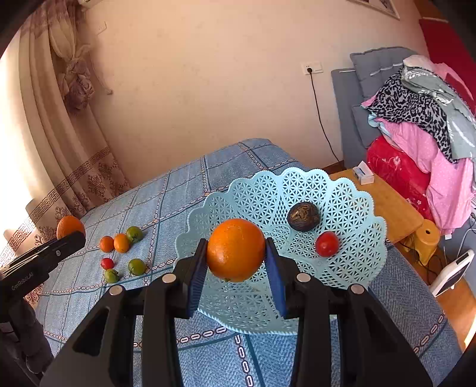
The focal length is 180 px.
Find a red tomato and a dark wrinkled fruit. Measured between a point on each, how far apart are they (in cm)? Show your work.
Red tomato: pixel (326, 244), depth: about 16.9 cm
Dark wrinkled fruit: pixel (303, 216), depth: about 20.7 cm
Gap across the image: about 2.9 cm
Depth gap = 20.7 - 16.9 = 3.8 cm
Total distance = sqrt(gap across the image^2 + depth gap^2) = sqrt(2.9^2 + 3.8^2) = 4.8 cm
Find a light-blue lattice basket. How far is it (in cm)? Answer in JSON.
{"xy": [351, 190], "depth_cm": 18.5}
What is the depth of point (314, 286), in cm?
7.0
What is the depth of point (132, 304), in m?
0.06
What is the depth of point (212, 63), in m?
0.91
